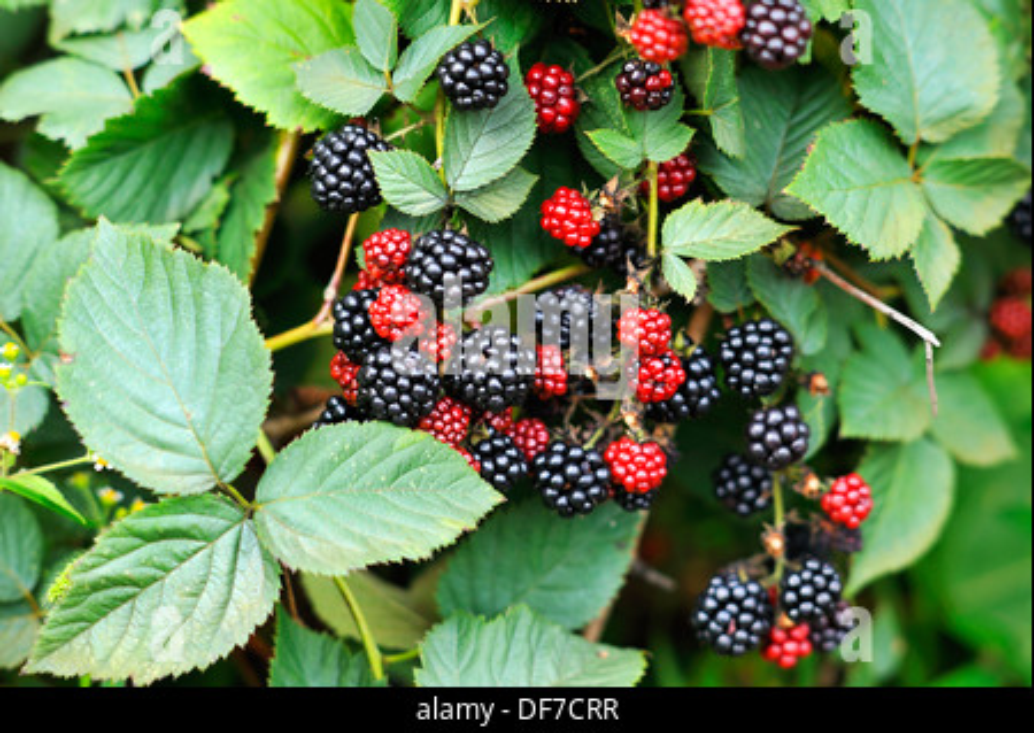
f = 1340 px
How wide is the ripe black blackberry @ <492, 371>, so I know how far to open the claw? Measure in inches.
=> 0.8
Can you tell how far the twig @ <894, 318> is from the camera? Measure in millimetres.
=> 334
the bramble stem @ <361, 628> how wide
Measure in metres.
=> 0.003
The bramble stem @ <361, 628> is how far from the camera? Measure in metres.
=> 0.359
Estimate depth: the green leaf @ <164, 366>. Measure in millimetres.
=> 320
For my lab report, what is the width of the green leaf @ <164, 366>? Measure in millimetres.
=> 49
